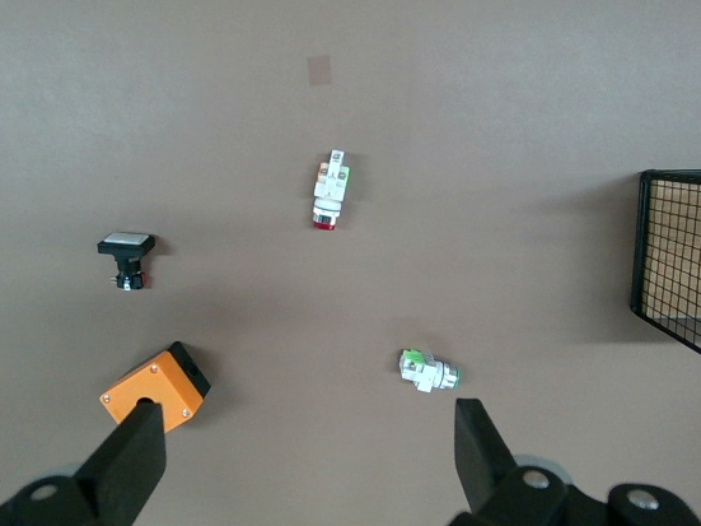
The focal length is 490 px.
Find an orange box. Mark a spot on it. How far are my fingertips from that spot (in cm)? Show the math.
Where the fingertips would meet: at (312, 412), depth: about 16.4 cm
Orange box: at (159, 386), depth: about 51.5 cm
Ahead = object depth - fingertip depth = 51.5 - 16.4 = 35.1 cm
Right of the fingertips: about -18.3 cm
Down from the fingertips: about 10.6 cm
Total distance = sqrt(ahead^2 + right^2 + down^2) = sqrt(35.1^2 + (-18.3)^2 + 10.6^2) = 41.0 cm
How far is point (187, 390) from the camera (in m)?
0.534
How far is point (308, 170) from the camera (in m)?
0.536
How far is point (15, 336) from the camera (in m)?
0.583
